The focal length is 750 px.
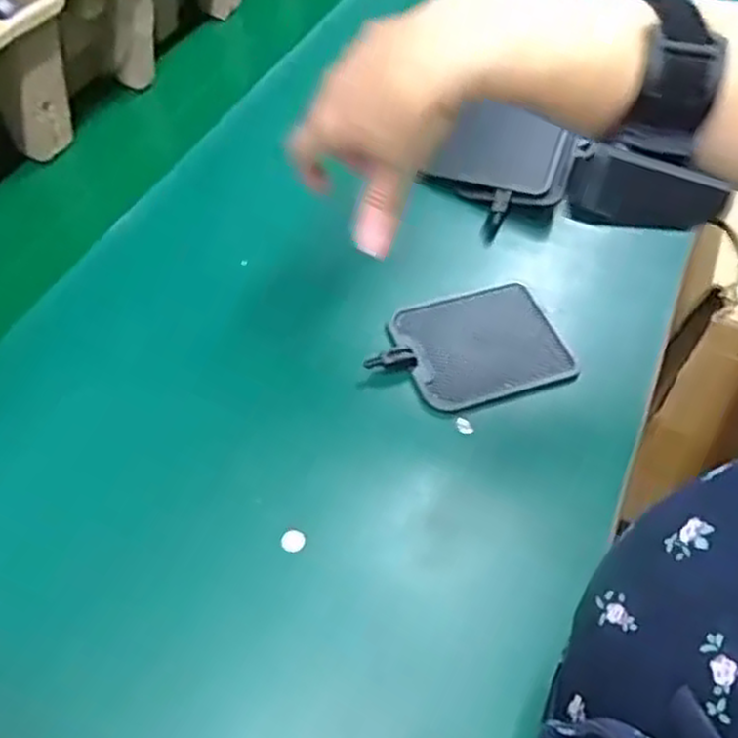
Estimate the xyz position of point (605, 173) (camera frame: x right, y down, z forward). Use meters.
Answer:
(0.104, -0.086, 0.329)

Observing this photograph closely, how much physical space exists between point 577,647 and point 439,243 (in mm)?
326

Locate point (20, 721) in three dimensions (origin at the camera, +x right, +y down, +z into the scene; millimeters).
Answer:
(-167, 169, 359)

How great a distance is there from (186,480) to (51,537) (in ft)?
0.274

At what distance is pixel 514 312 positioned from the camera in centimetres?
46.8

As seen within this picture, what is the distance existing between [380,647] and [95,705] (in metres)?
0.153

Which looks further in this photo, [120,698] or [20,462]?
[20,462]

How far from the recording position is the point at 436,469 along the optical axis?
0.474 metres

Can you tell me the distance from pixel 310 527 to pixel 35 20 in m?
0.351

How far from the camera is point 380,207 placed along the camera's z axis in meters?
0.394

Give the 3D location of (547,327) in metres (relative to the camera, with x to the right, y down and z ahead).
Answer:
(0.109, -0.025, 0.460)

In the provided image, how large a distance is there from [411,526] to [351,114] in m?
0.246

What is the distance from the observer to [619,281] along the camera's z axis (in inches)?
19.26

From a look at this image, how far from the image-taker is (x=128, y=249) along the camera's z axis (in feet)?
1.616

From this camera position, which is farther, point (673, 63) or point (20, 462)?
point (20, 462)

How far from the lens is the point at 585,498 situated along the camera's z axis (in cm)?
45.2

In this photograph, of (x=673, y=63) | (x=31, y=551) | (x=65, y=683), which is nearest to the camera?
(x=673, y=63)

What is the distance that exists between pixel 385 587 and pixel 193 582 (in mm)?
113

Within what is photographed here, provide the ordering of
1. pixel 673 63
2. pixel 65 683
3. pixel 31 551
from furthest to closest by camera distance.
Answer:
pixel 31 551
pixel 65 683
pixel 673 63

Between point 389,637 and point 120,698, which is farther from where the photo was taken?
point 389,637

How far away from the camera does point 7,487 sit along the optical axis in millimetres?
438

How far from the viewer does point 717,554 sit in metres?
0.203

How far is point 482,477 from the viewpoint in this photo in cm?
46.7
